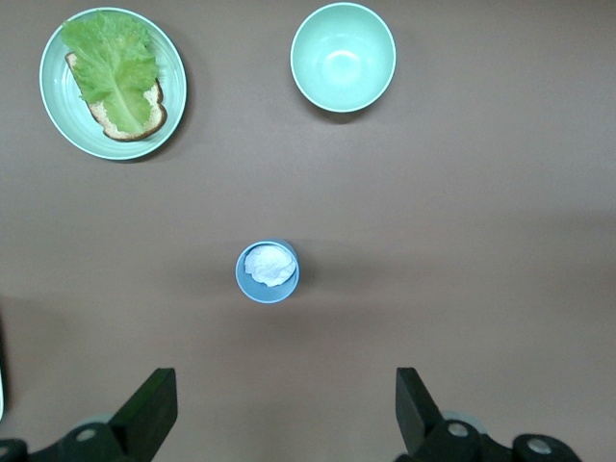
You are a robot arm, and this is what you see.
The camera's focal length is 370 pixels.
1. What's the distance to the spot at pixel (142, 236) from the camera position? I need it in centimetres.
That's 56.3 centimetres.
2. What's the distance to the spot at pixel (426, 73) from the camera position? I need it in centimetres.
That's 53.1 centimetres.
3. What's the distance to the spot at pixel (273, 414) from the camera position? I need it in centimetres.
That's 60.4 centimetres.
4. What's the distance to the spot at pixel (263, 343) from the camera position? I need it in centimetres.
That's 58.8 centimetres.
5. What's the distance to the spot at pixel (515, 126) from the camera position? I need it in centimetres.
That's 54.1 centimetres.
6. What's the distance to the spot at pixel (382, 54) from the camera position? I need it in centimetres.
That's 50.0 centimetres.
